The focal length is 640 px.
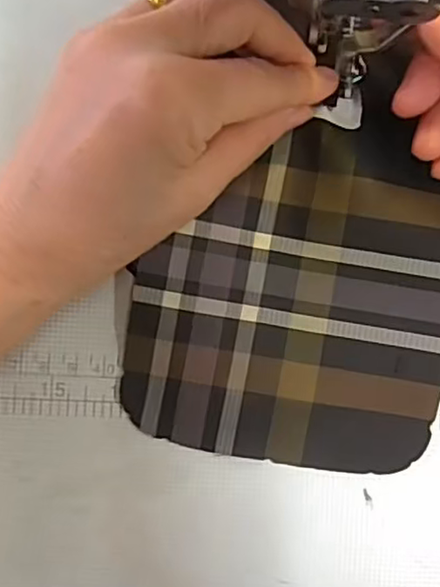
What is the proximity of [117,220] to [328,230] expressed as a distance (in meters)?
0.08

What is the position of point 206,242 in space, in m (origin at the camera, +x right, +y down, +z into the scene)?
(-0.005, -0.018, 0.235)

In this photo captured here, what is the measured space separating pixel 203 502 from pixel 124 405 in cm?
4.6

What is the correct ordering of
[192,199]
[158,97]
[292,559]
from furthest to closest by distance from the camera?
[292,559] > [192,199] > [158,97]

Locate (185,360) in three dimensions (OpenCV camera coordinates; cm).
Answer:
(-1.3, 2.5, 23.7)

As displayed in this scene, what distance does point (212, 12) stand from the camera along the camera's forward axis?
0.19 metres

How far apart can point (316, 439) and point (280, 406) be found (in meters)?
0.02

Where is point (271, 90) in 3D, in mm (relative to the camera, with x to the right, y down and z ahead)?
(17, -64, 205)

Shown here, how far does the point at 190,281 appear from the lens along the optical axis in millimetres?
235

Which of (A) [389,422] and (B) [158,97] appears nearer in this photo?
(B) [158,97]

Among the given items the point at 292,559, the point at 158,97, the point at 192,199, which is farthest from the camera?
the point at 292,559

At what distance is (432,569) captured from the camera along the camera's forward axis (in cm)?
22.9

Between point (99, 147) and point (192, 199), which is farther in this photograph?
point (192, 199)

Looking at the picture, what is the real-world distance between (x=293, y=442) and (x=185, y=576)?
6.3 cm

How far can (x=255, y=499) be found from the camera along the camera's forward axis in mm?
233

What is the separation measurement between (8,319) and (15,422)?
0.05 meters

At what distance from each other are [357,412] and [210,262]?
79mm

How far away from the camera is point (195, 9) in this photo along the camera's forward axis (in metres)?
0.19

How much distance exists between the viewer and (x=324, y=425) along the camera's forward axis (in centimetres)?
23.5

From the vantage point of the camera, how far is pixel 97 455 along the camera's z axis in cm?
23.7

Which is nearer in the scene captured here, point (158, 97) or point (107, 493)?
point (158, 97)

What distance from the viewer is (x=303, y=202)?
0.779 ft

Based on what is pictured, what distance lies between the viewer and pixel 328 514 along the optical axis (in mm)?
233
